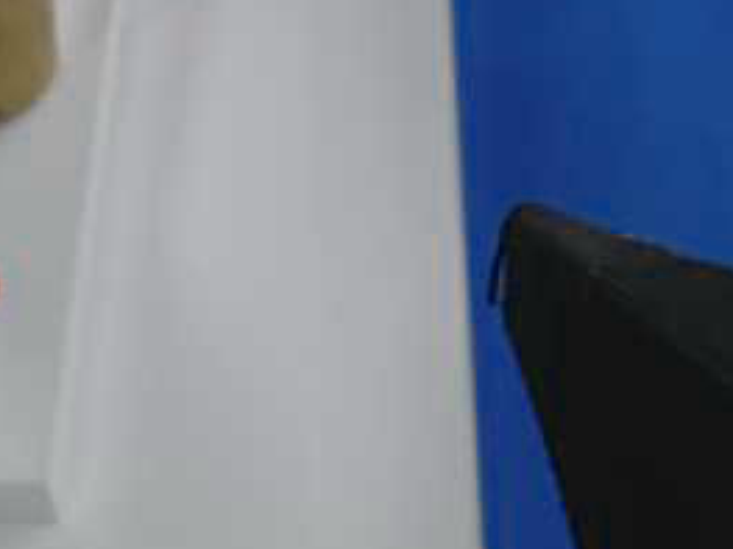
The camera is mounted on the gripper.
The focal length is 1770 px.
Checking: how far is the spot at pixel (450, 132) from my camera right now? -> roughly 44 cm
Checking: how far is the spot at pixel (614, 196) from my camera right now? -> roughly 43 cm
Checking: how far is the spot at pixel (132, 352) from my camera right now? -> roughly 40 cm
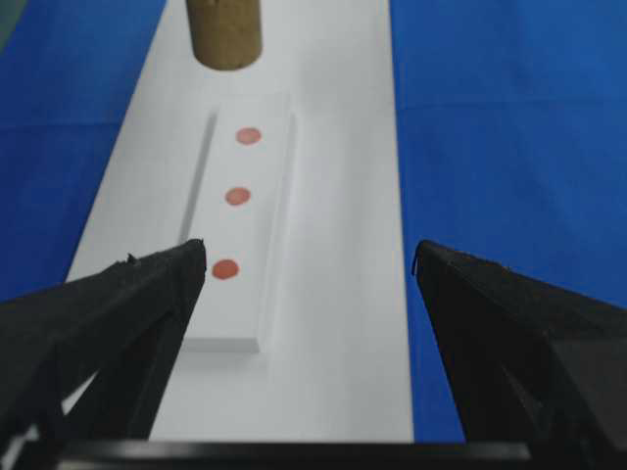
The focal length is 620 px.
Checking: how far is the spot at pixel (60, 392) from my camera right now? -> roughly 9 cm
Checking: how far is the spot at pixel (24, 252) from my camera right now? -> roughly 45 cm
Checking: how far is the spot at pixel (209, 380) from my camera right now? -> roughly 37 cm
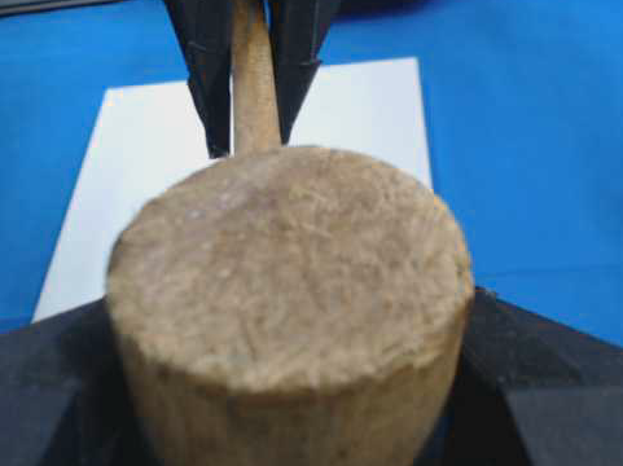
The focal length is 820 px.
Checking: how far is the spot at pixel (0, 13) from my camera right now? -> roughly 71 cm
Checking: how far is the spot at pixel (540, 214) from my camera right now? -> roughly 46 cm
Checking: how far is the spot at pixel (443, 36) from my camera right now? -> roughly 60 cm
